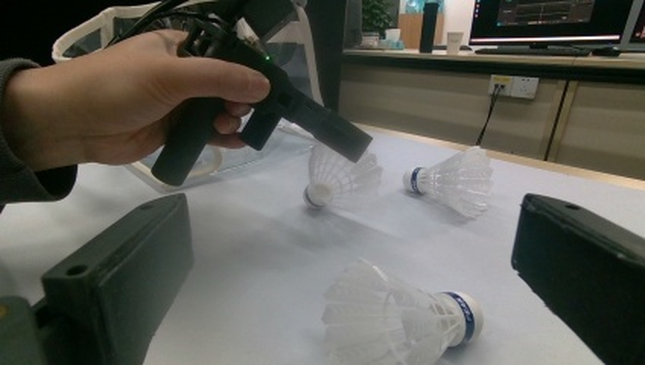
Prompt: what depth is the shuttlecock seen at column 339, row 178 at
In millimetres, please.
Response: 297

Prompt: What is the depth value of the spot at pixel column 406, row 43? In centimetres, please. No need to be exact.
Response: 207

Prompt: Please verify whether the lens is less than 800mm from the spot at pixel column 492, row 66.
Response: nope

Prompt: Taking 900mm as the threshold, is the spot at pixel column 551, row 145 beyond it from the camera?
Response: yep

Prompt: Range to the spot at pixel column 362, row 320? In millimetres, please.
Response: 166

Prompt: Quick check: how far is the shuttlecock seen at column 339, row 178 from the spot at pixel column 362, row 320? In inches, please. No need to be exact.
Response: 6

